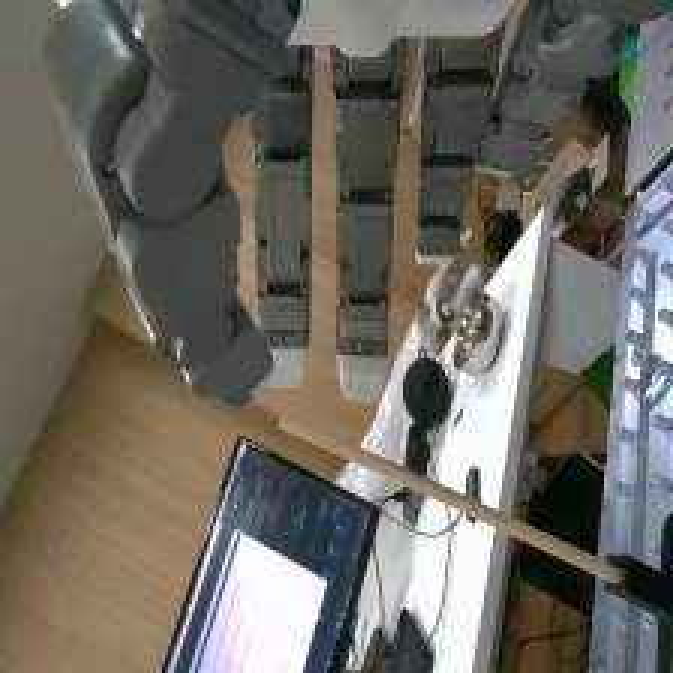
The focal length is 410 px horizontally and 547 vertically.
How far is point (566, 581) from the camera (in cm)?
75.5
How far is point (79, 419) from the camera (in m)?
2.52
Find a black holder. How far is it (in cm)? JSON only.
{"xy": [647, 584], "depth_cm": 15.1}
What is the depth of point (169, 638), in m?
2.26
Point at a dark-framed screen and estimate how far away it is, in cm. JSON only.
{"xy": [271, 503], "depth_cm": 85.6}
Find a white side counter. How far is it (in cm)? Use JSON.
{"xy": [509, 353], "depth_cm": 62.8}
